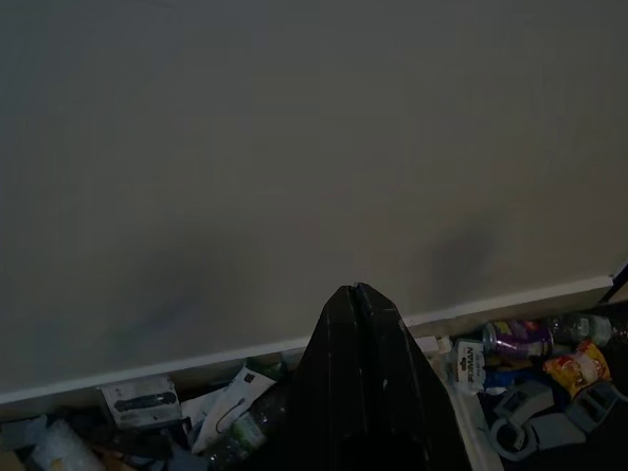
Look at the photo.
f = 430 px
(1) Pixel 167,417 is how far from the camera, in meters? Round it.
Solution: 0.45 m
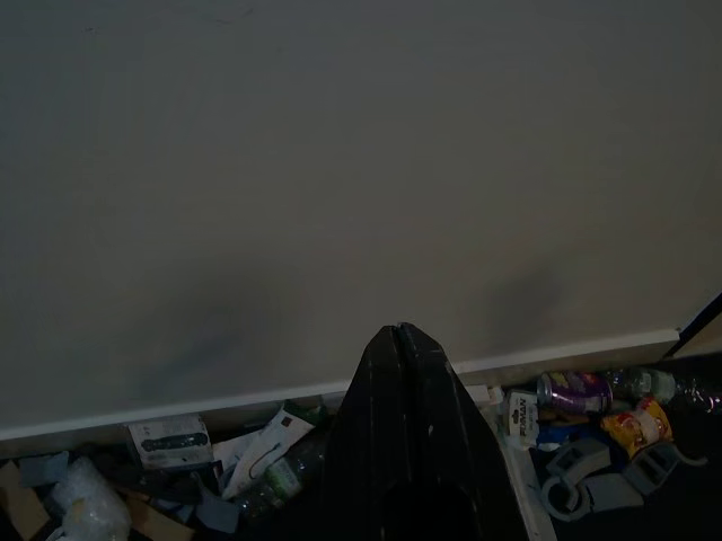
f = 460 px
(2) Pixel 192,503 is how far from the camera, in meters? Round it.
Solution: 0.42 m
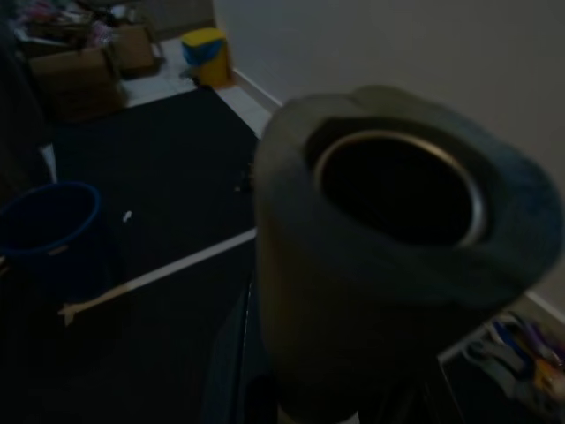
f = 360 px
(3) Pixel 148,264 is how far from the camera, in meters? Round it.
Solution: 0.84 m
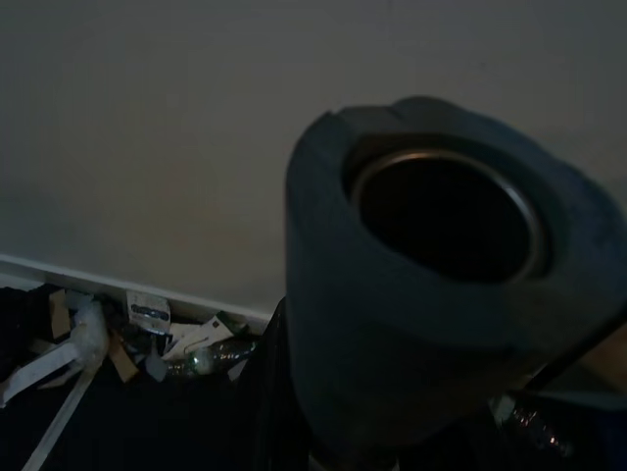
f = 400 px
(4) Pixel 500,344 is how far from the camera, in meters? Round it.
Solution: 0.05 m
